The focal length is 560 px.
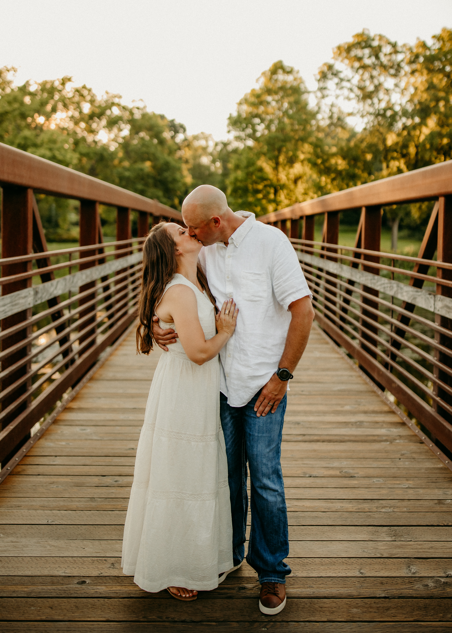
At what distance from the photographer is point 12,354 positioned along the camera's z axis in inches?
141

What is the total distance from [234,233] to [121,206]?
5262 millimetres

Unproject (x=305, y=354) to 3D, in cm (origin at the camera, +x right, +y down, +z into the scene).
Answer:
(92, 44, 646)

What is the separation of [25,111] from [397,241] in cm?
2756

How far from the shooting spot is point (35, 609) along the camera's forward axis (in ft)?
7.05

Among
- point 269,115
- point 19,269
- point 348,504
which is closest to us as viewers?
point 348,504

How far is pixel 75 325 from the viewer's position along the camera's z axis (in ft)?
16.6

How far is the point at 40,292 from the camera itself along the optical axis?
3895 mm

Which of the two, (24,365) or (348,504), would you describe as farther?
(24,365)

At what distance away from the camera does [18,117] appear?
35.0 metres

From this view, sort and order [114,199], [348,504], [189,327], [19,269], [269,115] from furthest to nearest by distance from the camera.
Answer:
[269,115] → [114,199] → [19,269] → [348,504] → [189,327]

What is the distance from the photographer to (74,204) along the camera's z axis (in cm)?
4706

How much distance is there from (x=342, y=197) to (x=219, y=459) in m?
4.38

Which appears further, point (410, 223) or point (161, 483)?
point (410, 223)

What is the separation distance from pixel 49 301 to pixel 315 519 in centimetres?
289

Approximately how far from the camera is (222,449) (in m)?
2.29

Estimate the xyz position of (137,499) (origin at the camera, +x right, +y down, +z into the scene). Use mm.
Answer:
(-348, 722, 2221)

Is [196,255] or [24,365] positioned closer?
[196,255]

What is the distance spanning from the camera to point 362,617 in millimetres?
2125

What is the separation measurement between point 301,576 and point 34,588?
1098mm

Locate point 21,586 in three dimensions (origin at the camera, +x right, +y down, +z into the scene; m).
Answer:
(-0.83, 1.10, 2.29)

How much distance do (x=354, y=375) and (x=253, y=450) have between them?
11.6 ft

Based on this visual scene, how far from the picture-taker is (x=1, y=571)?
2379mm
